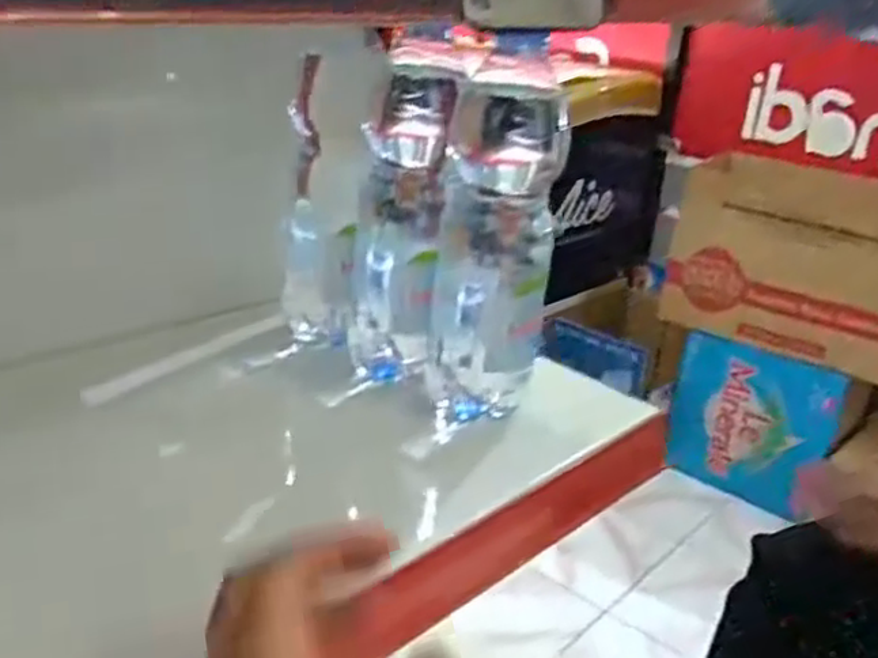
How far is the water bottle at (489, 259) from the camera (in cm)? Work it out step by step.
Opposite edges: (521, 55), (475, 417)
Real size ≈ 20.7 cm
Apparent size = √((521 - 475)² + (417 - 55)²) = 365 px
Focal length ≈ 870 px
Depth = focal length × real size / apparent size = 870 × 20.7 / 365 = 49.3 cm
